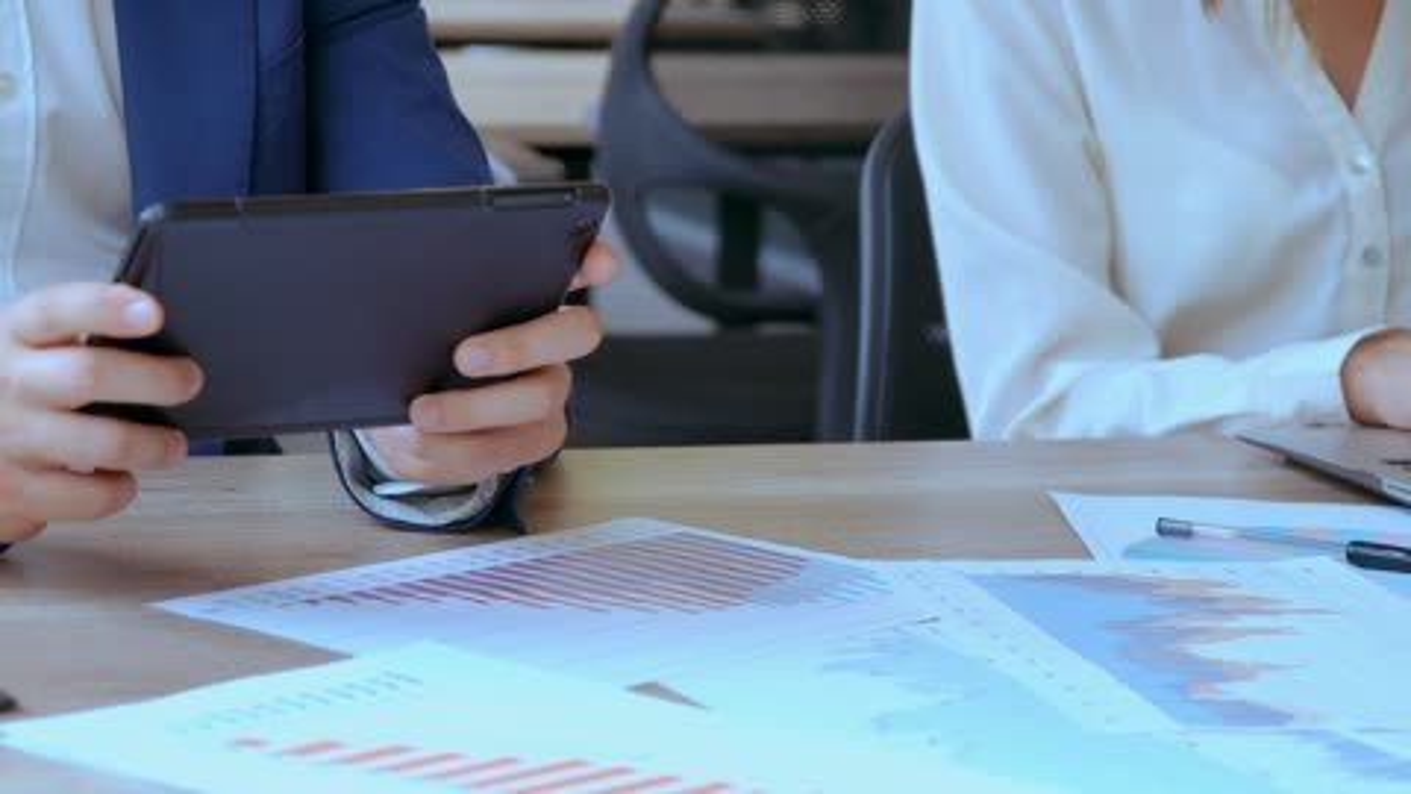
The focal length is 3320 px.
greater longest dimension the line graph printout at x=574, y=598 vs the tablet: The line graph printout
